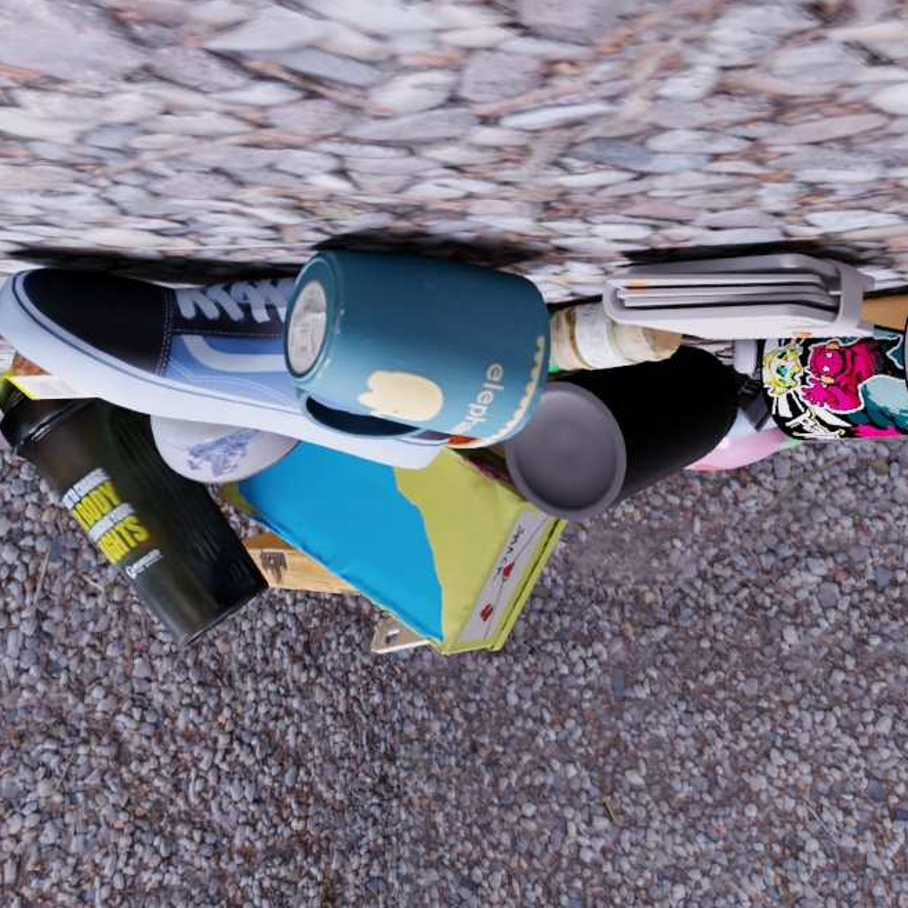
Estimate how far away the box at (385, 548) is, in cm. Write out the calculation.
Edge pixels: (253, 475), (501, 646)
Physical size across the line of sight ≈ 20.5 cm
Size in the image = √((501 − 253)² + (646 − 475)²) = 301 px
Focal length ≈ 1270 px
Distance = focal length × physical size ÷ size in the image = 1270 × 20.5 ÷ 301 = 86.5 cm
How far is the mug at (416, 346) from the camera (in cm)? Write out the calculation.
Edge pixels: (286, 314), (548, 373)
Physical size across the line of sight ≈ 12.7 cm
Size in the image = √((548 − 286)² + (373 − 314)²) = 269 px
Distance = focal length × physical size ÷ size in the image = 1270 × 12.7 ÷ 269 = 60.0 cm
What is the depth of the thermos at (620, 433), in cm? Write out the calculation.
Edge pixels: (510, 477), (730, 368)
Physical size across the line of sight ≈ 16.4 cm
Size in the image = √((730 − 510)² + (477 − 368)²) = 246 px
Distance = focal length × physical size ÷ size in the image = 1270 × 16.4 ÷ 246 = 84.7 cm
